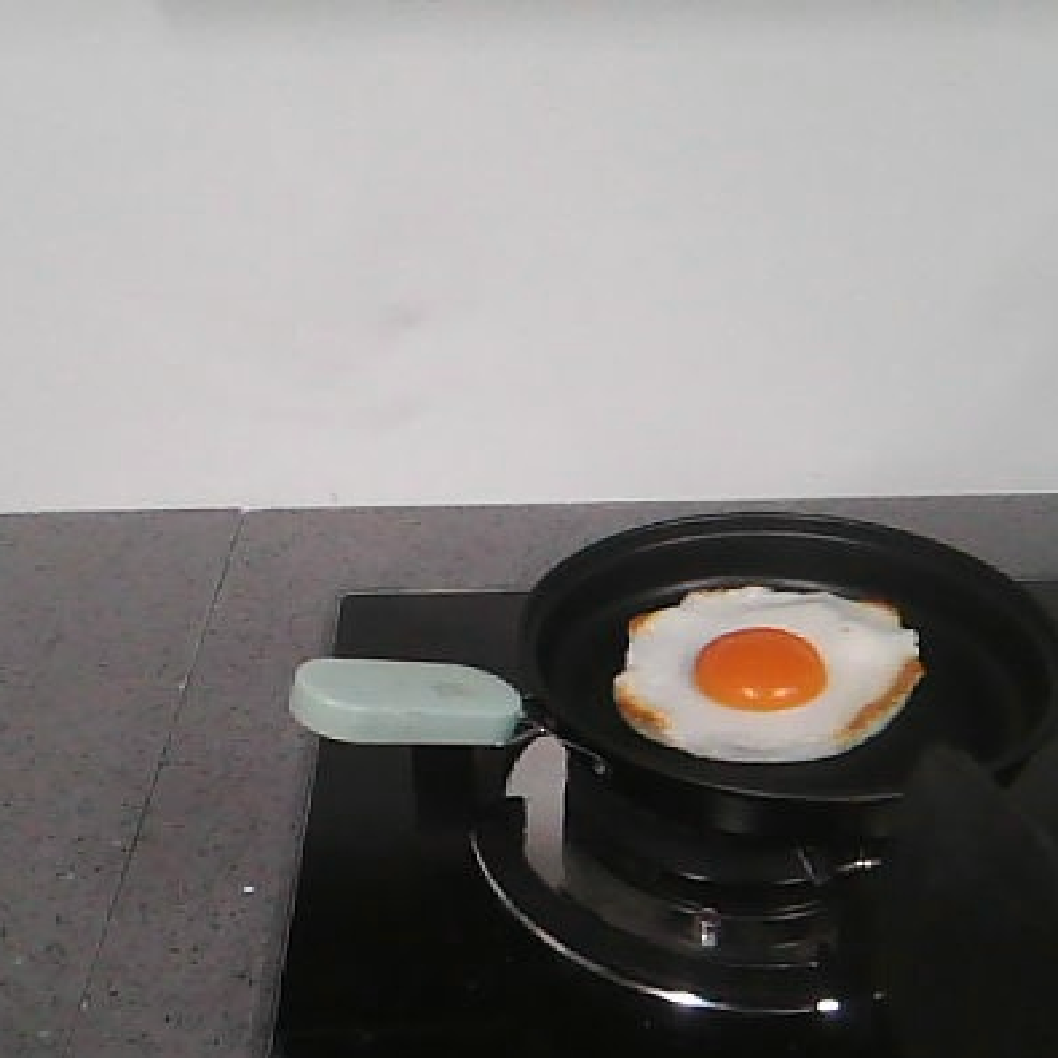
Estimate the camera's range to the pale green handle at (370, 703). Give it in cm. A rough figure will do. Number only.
33
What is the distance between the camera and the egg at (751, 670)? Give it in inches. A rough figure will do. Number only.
16
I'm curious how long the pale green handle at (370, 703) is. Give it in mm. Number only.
63
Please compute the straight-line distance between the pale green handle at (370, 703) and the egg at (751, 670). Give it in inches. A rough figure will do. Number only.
5
